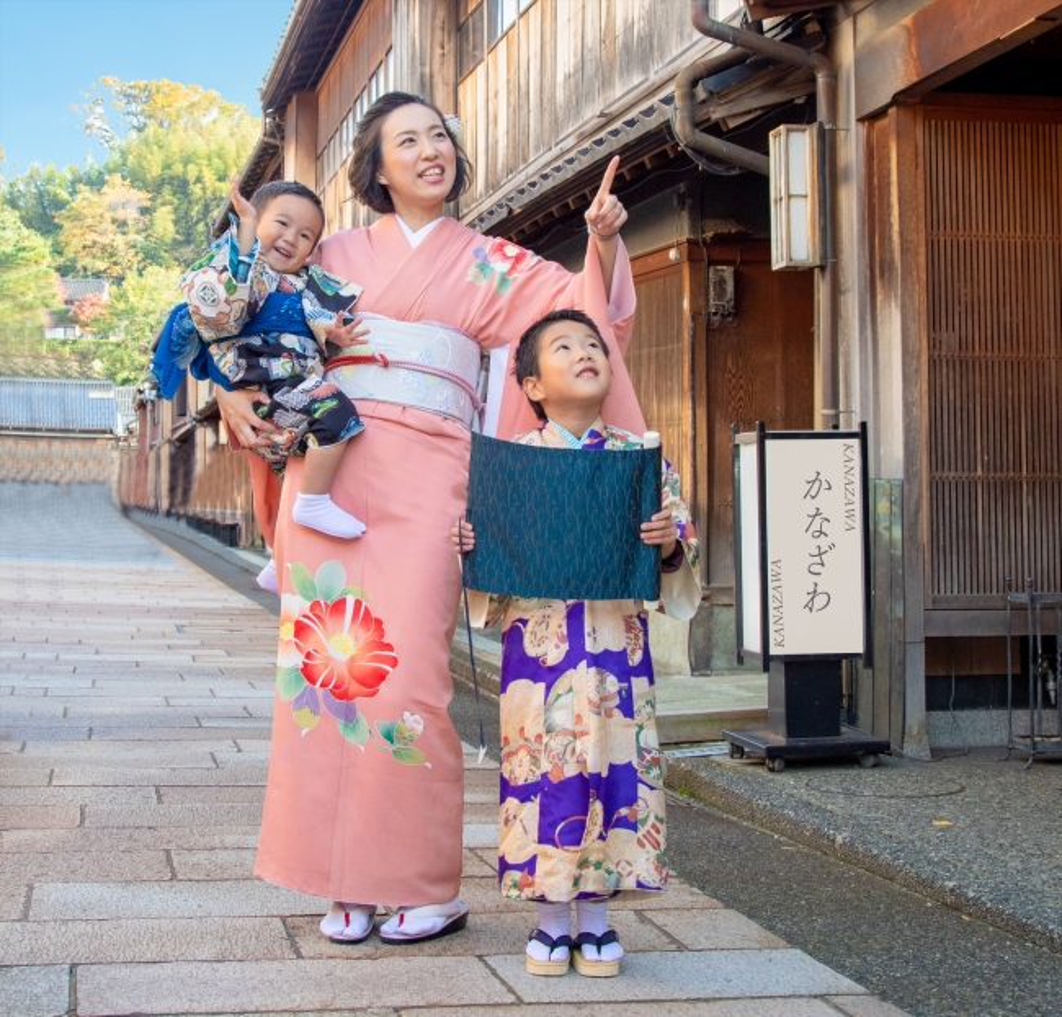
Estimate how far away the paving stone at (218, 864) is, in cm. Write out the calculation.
Opposite edges: (173, 865), (254, 863)
Actual size: about 27.4 cm
Apparent size = sqrt((254 - 173)^2 + (865 - 863)^2) = 81 px
Focal length: about 1410 px
Depth = focal length * actual size / apparent size = 1410 * 27.4 / 81 = 477.0 cm
